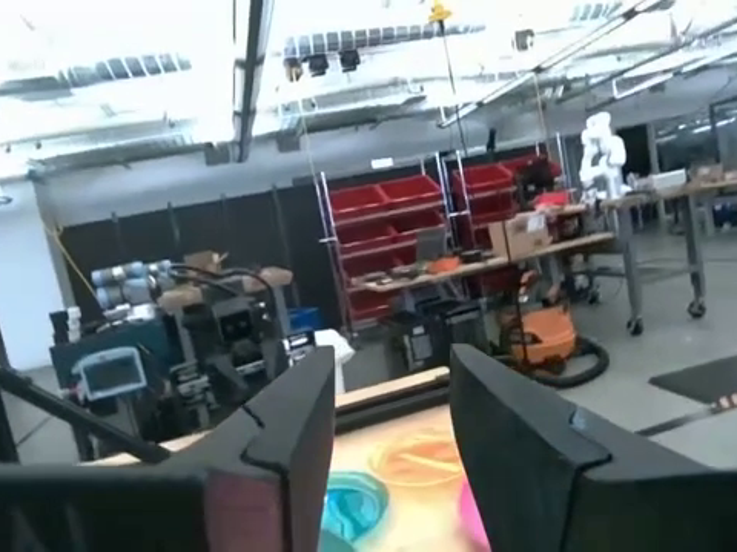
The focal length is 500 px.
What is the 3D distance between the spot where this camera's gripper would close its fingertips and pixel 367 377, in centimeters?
334.9

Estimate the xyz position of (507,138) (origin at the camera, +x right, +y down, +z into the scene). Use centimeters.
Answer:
(144.8, -143.9, 531.2)

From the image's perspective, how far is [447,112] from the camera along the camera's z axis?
5.324 meters

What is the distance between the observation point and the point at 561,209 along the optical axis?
355.9cm

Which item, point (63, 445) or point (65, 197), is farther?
point (65, 197)

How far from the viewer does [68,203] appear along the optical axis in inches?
178.37

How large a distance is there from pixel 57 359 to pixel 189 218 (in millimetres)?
2108

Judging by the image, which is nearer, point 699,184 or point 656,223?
point 699,184

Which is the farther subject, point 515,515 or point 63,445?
point 63,445

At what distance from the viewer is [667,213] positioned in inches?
223.28

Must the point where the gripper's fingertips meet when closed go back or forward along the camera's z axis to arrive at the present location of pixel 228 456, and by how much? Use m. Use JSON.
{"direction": "back", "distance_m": 0.050}

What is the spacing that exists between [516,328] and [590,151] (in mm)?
1328

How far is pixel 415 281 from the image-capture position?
10.501 feet

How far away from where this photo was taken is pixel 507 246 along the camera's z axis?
319.8 centimetres

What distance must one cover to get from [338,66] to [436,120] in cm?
124.2

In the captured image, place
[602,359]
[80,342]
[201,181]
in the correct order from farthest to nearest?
[201,181] → [602,359] → [80,342]

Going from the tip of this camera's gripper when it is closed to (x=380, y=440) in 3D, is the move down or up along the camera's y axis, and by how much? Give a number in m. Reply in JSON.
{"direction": "down", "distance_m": 0.222}

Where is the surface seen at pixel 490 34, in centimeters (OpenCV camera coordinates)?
(113.6, -226.3, 473.1)

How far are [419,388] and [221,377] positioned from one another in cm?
39.4

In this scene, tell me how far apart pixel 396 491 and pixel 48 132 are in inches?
187.66

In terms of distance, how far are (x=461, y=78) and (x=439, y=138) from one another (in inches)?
24.69

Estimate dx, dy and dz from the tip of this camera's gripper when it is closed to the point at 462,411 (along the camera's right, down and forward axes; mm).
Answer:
(13, 7, -13)

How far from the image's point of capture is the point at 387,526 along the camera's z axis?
1.721ft

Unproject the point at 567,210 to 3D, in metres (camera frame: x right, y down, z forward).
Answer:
(1.384, -0.456, 3.562)

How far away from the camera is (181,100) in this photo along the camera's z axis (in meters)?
4.335

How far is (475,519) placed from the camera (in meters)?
0.490

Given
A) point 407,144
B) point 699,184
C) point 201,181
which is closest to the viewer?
point 699,184
